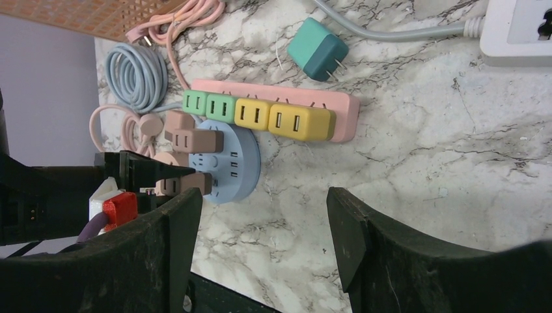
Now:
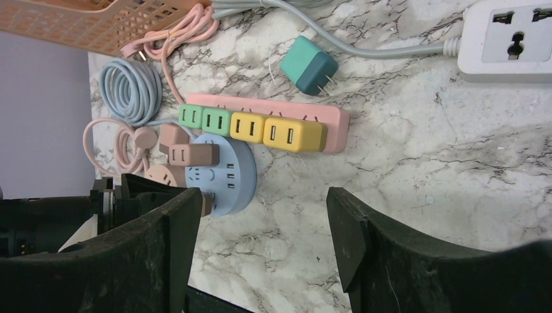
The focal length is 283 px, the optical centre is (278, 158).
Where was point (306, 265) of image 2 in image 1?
[312, 257]
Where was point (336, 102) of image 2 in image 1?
[346, 88]
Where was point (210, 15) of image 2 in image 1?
out of view
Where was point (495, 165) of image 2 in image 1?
[517, 157]
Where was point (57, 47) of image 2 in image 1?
[64, 32]
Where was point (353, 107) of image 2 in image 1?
[364, 93]
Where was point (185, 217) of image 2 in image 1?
on the gripper
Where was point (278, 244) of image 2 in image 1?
[284, 234]
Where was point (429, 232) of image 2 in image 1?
[441, 226]
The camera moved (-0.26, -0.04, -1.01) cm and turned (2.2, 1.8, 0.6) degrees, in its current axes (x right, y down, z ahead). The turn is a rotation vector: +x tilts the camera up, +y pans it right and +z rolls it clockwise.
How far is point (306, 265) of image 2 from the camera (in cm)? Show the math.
In image 1: (312, 257)
Lens distortion: small
Corrected for the turn = (312, 257) rotated by (-2.2, -1.8, -0.6) degrees = (305, 269)
Disparity in y = 269 - 265 = 4 px, too small to triangulate
Estimated depth ~ 31.5 cm
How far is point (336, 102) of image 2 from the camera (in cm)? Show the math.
In image 1: (346, 88)
Lens distortion: small
Corrected for the turn = (346, 88) rotated by (-2.2, -1.8, -0.6) degrees = (335, 99)
Disparity in y = 99 - 102 = -3 px, too small to triangulate
Estimated depth ~ 28.4 cm
